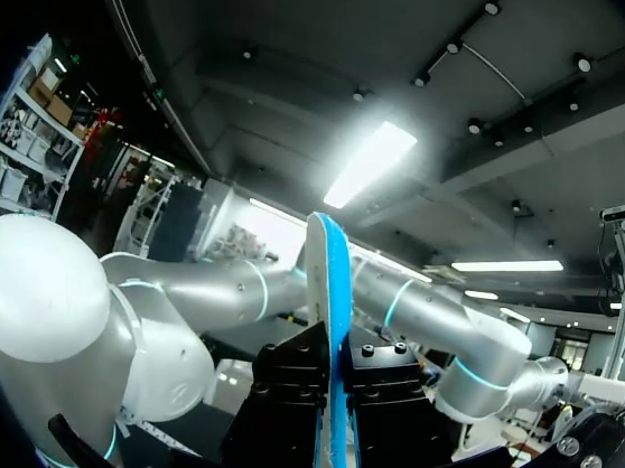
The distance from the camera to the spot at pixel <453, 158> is 264cm.
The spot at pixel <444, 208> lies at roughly 369cm from the camera.
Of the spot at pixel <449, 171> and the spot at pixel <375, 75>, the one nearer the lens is the spot at pixel <375, 75>.
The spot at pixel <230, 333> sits 131cm from the camera.
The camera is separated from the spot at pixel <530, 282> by 379cm.
